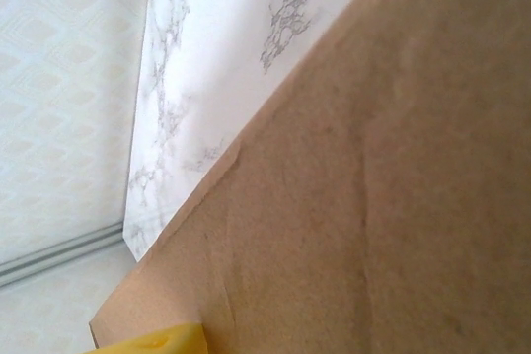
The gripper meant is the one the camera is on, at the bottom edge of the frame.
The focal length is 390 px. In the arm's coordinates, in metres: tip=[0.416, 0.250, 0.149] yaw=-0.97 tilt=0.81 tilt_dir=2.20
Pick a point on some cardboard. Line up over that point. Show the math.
Cardboard: at (444, 201)
Spot straight below the gripper: (318, 344)
Gap right in the picture ≈ 0.028 m
Gap up in the picture ≈ 0.049 m
Picture right, in the arm's axes = (cos(yaw), sin(yaw)) = (cos(-0.97), sin(-0.97)) = (0.565, -0.825)
Picture up, in the arm's axes = (-sin(yaw), cos(yaw)) = (0.825, 0.565)
Move = gap right * picture right + gap up * picture up = 0.028 * (0.565, -0.825) + 0.049 * (0.825, 0.565) = (0.056, 0.005) m
New position = tip + move = (0.416, 0.250) + (0.056, 0.005) = (0.472, 0.255) m
Distance to move = sqrt(0.056^2 + 0.005^2) = 0.056 m
Lined up to begin with (within 0.02 m)? 0.056 >= 0.02, so no
